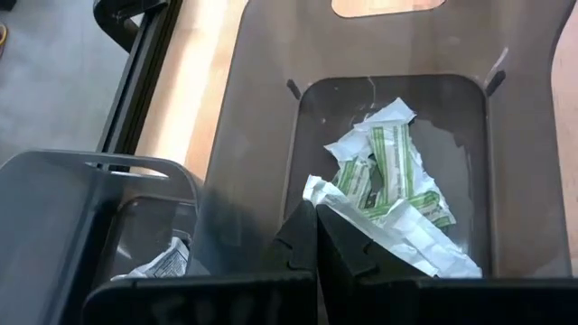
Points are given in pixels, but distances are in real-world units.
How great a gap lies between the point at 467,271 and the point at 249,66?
15.4 centimetres

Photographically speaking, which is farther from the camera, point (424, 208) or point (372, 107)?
point (372, 107)

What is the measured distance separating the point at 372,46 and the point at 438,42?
3.8 cm

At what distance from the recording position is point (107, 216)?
225mm

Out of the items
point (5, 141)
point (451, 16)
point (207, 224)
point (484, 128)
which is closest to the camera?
point (207, 224)

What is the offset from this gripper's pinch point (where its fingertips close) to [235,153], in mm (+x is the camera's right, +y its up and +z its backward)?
(-38, 25, -37)

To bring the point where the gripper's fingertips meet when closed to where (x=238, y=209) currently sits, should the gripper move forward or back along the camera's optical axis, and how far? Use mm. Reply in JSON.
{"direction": "forward", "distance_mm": 42}

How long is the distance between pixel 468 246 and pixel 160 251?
198 mm

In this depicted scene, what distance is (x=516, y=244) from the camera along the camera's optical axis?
0.153 meters

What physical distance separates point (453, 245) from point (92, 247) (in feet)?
0.800

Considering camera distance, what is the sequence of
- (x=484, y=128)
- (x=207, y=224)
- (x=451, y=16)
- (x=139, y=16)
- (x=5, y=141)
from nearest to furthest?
1. (x=207, y=224)
2. (x=451, y=16)
3. (x=484, y=128)
4. (x=139, y=16)
5. (x=5, y=141)

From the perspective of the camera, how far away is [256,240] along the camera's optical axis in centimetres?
17.2

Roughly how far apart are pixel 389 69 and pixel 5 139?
2.425 metres

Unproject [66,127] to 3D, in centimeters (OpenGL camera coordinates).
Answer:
(-129.5, 21.6, -166.5)

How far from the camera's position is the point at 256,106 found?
163mm

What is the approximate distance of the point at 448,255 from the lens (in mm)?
150

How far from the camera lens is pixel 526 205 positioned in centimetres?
15.7

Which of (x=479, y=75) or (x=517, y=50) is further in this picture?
(x=479, y=75)

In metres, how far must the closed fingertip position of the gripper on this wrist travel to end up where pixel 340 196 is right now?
0.011

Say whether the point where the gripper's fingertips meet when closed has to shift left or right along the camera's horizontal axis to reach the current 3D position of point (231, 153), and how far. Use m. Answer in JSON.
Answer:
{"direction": "left", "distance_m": 0.039}

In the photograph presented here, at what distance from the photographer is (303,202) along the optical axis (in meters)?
0.104

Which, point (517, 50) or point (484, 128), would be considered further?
point (484, 128)

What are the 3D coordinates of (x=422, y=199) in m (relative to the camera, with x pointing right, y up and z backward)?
(0.072, -0.019, -0.161)

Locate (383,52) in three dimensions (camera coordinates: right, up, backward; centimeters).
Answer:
(5.9, 7.2, -18.6)

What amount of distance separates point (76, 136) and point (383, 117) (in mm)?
1914

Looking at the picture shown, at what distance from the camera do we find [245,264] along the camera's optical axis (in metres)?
0.157

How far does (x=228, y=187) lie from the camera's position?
5.57 inches
